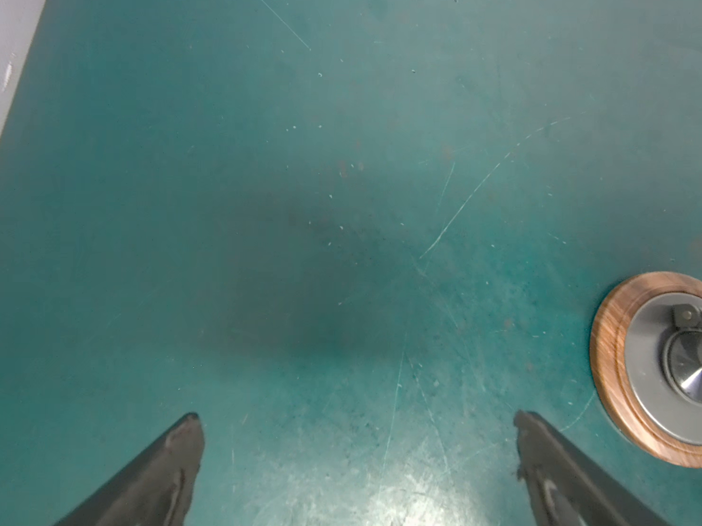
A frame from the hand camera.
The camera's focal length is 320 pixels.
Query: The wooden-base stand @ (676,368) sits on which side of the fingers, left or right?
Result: right
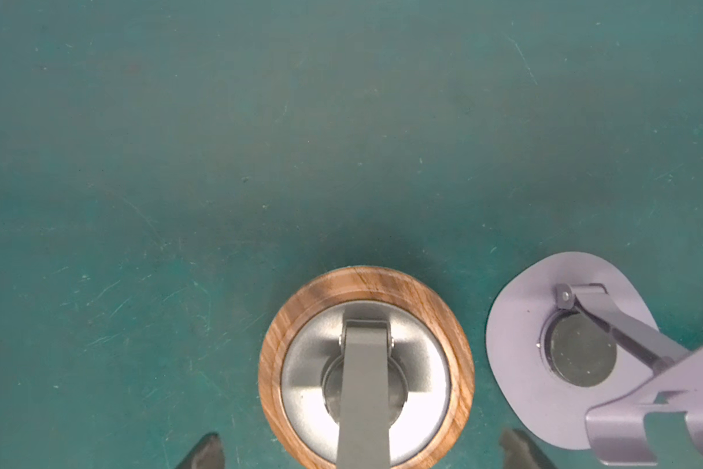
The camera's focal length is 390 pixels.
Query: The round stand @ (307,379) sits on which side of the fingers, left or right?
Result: left
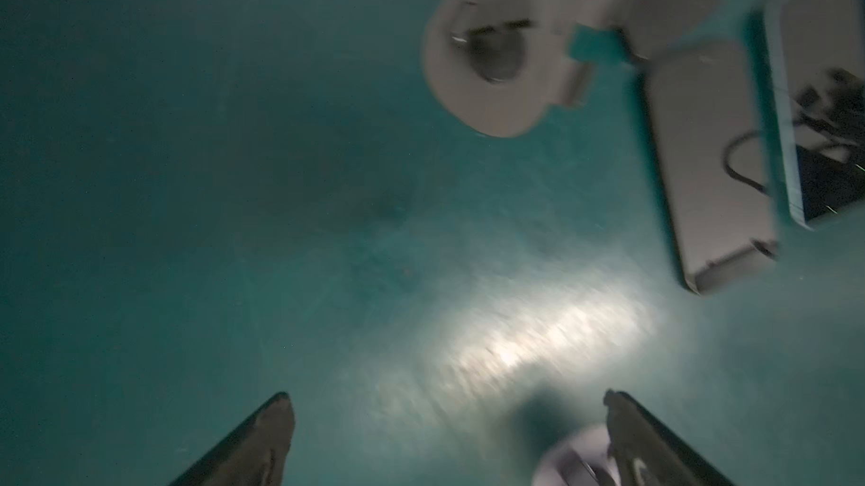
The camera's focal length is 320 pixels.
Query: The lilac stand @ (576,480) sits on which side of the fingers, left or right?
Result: right
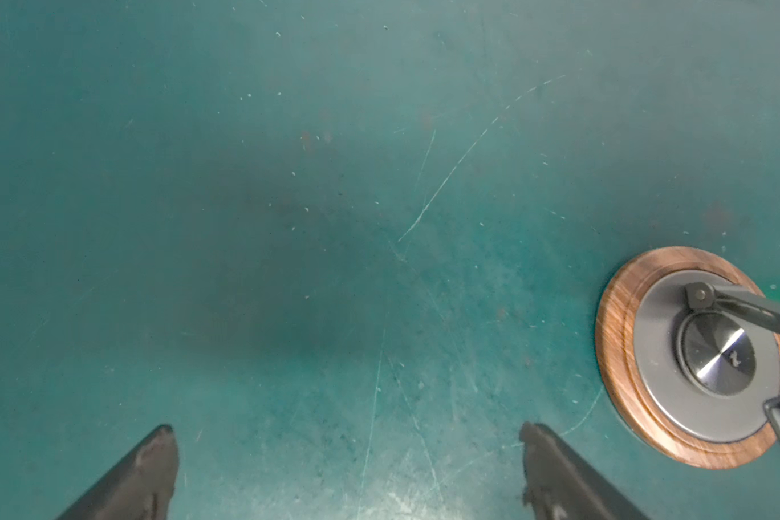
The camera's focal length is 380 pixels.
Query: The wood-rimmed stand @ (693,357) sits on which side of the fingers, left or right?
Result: right
